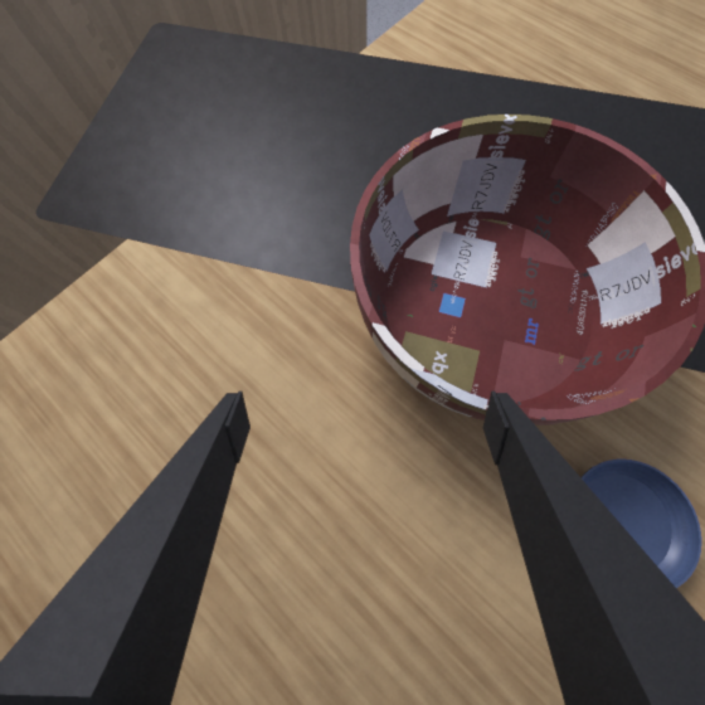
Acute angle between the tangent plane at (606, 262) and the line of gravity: 23 degrees
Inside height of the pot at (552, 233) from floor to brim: 66 mm
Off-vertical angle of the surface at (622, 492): 90 degrees
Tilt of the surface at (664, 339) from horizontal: 85 degrees
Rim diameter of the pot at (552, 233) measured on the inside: 166 mm
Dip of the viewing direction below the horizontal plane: 71 degrees
